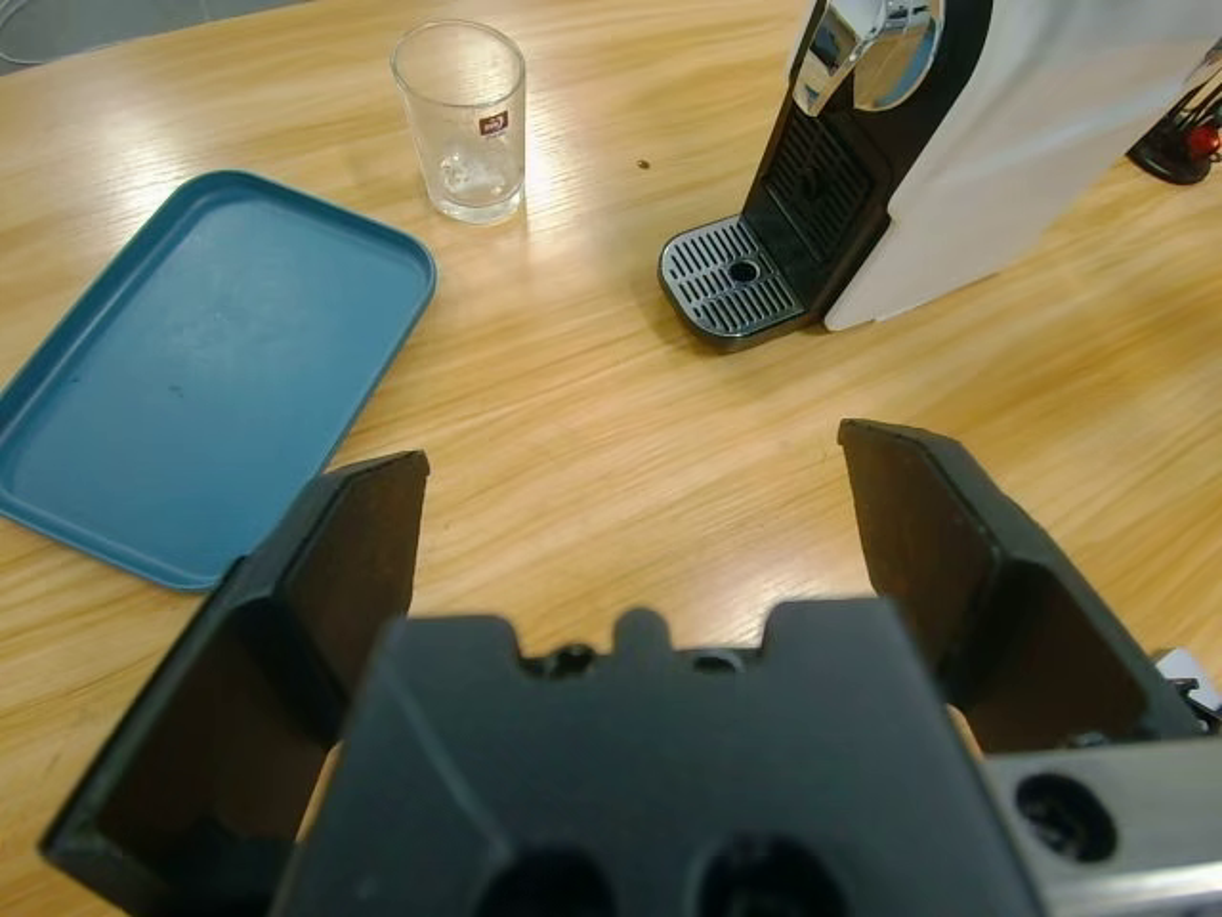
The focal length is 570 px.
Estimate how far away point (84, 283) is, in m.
0.326
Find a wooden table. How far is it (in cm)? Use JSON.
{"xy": [573, 440], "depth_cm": 33.6}
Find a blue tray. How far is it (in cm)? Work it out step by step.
Location: (191, 373)
Opposite edges: (68, 545), (343, 210)
Size in the image = sqrt((343 - 68)**2 + (545 - 210)**2) = 433 px
True size ~ 24.1 cm
Distance = focal length * true size / size in the image = 570 * 24.1 / 433 = 31.7 cm
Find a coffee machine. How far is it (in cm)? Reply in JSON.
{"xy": [917, 134], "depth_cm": 24.5}
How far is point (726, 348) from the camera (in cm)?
35.8
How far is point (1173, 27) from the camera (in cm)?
23.9
